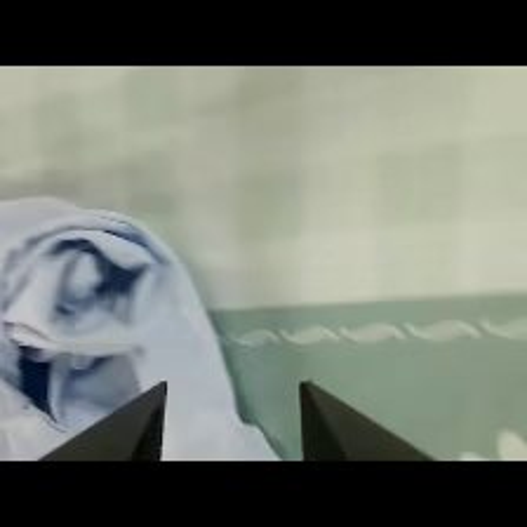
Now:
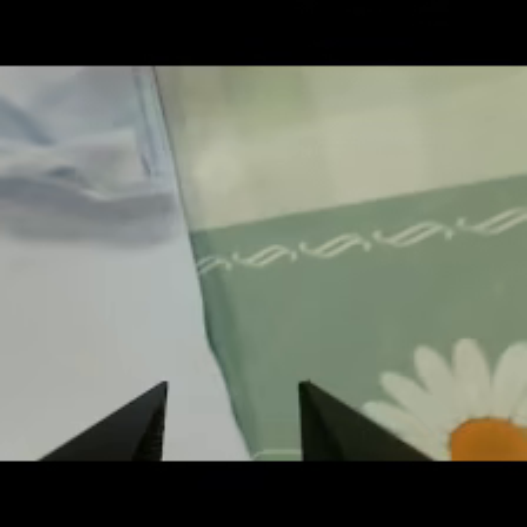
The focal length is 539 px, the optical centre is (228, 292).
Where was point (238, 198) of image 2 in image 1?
[377, 281]
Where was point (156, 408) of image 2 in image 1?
on the gripper
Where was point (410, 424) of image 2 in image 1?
out of view
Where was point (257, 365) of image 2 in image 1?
hidden
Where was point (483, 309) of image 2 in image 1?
out of view
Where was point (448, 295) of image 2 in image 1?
out of view
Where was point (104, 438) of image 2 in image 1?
on the gripper
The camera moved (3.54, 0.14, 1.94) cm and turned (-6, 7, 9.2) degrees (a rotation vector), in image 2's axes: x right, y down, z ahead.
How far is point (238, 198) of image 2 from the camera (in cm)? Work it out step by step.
Match in image 1: (377, 281)
Lens distortion: small
Without the rotation = (377, 281) rotated by (6, -7, -9.2) degrees = (301, 207)
Parallax in x = 301 - 238 = 63 px
Pixels from centre = 301 - 228 = 73 px
Depth = (focal length * move right - pixels from centre * move ahead) / parallax = (539 * 3.54 - 73 * 1.94) / 63 = (1908.06 - 141.62) / 63 = 1766.44 / 63 = 28.0 cm
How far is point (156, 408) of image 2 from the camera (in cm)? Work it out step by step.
Match in image 1: it moves with the camera, so can't triangulate
Depth by eye ≈ 16.9 cm
